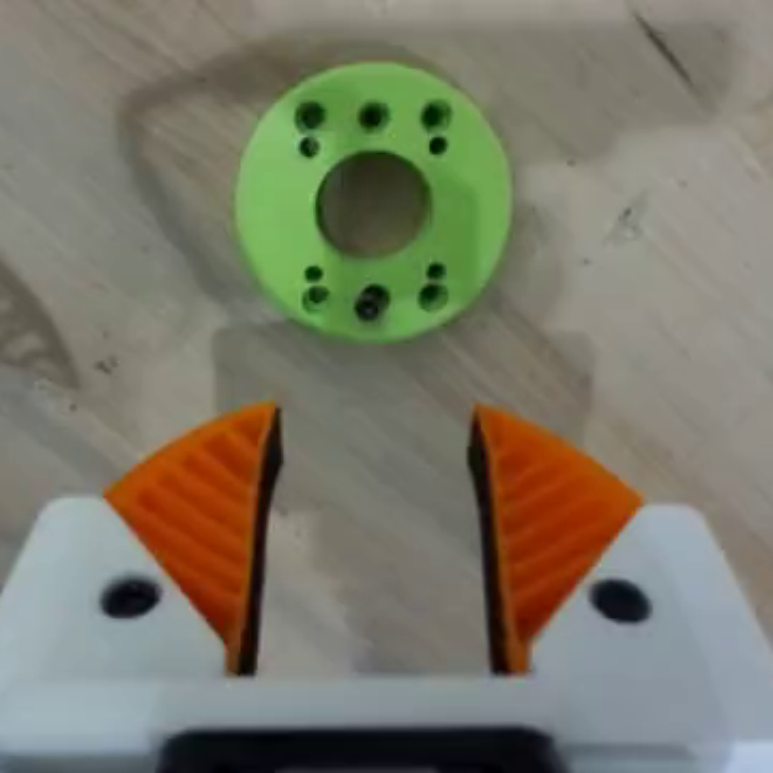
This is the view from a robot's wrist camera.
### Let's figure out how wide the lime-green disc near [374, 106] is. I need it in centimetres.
About 8.6 cm across.

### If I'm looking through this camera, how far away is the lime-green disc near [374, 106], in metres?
I'd estimate 0.240 m.

